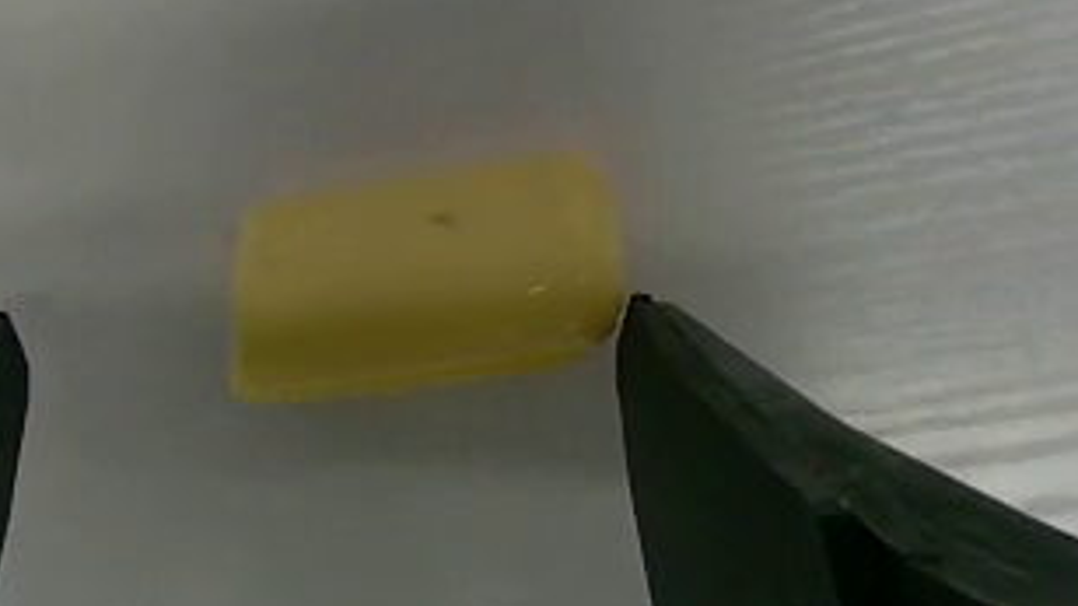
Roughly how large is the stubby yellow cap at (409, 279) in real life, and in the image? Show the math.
Real size: about 4.3 cm
Opposite edges: (236, 305), (620, 249)
Apparent size = sqrt((620 - 236)^2 + (305 - 249)^2) = 388 px
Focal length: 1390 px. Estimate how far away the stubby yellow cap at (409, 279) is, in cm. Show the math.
Depth = focal length * real size / apparent size = 1390 * 4.3 / 388 = 15.4 cm
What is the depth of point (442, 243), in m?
0.154
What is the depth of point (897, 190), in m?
0.154
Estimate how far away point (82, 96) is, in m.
0.164
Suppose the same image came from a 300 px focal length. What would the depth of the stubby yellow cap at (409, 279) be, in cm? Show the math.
Depth = focal length * real size / apparent size = 300 * 4.3 / 388 = 3.3 cm
